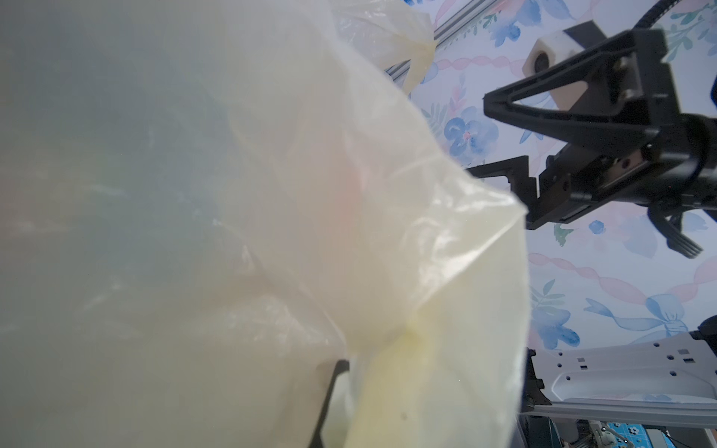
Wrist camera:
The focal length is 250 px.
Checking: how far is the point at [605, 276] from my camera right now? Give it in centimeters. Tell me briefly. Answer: From where the picture was taken, the point at [605, 276] is about 60.2cm away.
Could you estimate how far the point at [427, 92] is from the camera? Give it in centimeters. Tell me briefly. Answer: Along the camera's viewing axis, the point at [427, 92] is 79.3cm out.
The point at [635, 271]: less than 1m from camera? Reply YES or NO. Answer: YES
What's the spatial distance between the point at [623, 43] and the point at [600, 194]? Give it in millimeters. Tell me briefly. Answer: The 3D distance between the point at [623, 43] and the point at [600, 194] comes to 86mm.
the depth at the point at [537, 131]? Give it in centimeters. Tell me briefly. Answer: The point at [537, 131] has a depth from the camera of 15.1cm.
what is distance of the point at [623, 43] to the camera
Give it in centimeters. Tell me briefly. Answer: From the lens, the point at [623, 43] is about 14.2cm away.
